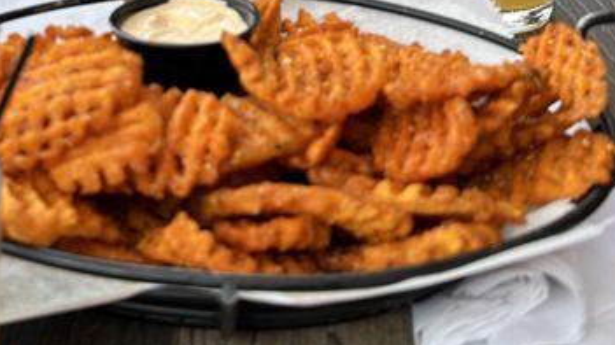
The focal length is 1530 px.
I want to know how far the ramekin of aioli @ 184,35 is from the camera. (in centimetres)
57.8cm
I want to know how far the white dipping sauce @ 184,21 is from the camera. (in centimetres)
58.7cm
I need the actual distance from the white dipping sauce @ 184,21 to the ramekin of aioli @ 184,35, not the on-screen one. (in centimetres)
1.1cm
